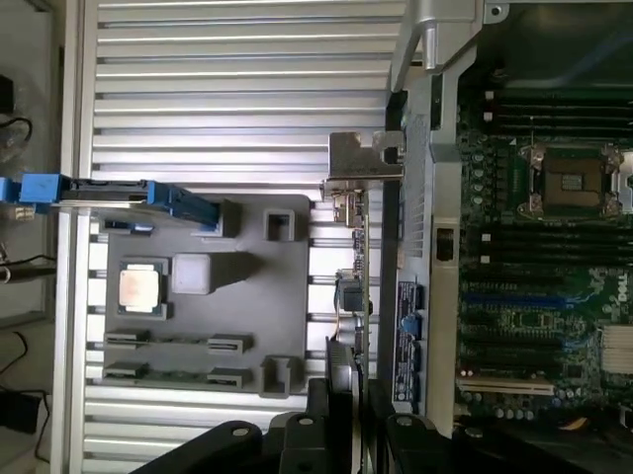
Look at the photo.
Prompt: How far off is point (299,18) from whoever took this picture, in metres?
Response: approx. 0.418 m

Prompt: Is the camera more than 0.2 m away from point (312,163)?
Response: yes

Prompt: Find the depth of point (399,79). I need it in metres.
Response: approx. 0.328 m

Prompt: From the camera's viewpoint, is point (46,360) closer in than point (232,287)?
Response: no

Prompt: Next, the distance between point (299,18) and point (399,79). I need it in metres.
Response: approx. 0.164 m

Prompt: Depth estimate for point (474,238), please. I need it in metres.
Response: approx. 0.378 m

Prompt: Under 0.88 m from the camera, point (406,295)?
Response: yes

